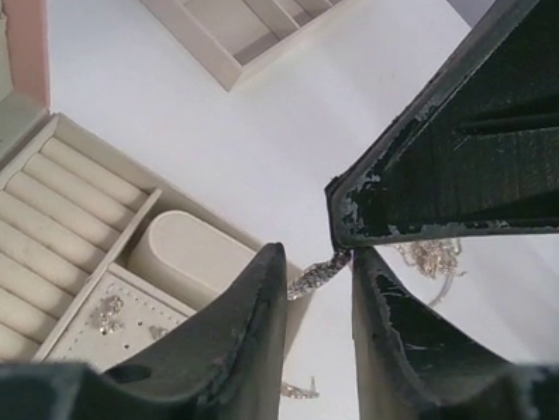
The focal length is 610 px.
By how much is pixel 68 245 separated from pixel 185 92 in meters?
0.19

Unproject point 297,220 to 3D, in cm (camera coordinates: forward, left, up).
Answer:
(45.7, -1.5, -0.8)

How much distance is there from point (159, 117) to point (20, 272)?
0.594 ft

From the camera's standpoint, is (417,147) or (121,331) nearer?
(417,147)

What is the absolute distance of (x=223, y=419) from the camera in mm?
53

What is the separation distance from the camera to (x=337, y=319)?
43.7cm

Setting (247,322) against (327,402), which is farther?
(327,402)

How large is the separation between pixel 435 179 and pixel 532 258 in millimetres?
478

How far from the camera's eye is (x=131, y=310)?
29.8 cm

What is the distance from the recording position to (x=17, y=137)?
0.30 m

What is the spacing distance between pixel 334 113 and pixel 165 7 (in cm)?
16.3

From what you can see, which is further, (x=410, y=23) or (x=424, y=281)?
(x=410, y=23)

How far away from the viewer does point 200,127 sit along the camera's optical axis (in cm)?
45.3

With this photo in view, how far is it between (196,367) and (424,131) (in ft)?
0.25

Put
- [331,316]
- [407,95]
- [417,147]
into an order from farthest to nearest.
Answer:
[407,95], [331,316], [417,147]

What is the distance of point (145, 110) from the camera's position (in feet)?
1.44

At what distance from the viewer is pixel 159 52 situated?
1.523 ft

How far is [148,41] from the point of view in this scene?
46.5cm

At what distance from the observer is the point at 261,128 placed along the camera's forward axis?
0.48 m

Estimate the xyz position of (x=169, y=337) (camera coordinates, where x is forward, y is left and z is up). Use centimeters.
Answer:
(9.2, 1.6, -1.9)

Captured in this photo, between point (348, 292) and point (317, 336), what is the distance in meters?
0.04

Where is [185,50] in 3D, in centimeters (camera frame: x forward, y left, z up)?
(47.7, 7.3, 12.6)

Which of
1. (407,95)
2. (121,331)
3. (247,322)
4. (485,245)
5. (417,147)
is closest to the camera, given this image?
(247,322)
